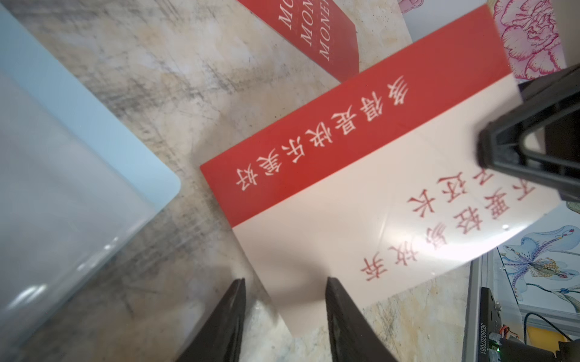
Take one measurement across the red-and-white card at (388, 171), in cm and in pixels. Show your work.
Actual size: about 9.3 cm
Edges: (341, 84), (444, 272)
Apparent size = sqrt((444 - 341)^2 + (272 - 84)^2) = 214 px
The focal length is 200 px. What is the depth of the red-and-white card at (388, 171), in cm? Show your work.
Depth = focal length * actual size / apparent size = 200 * 9.3 / 214 = 8.7 cm
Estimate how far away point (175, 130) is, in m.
0.095
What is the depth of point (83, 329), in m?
0.066
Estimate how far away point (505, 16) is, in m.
0.352
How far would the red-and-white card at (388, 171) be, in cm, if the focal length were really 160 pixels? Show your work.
Depth = focal length * actual size / apparent size = 160 * 9.3 / 214 = 7.0 cm
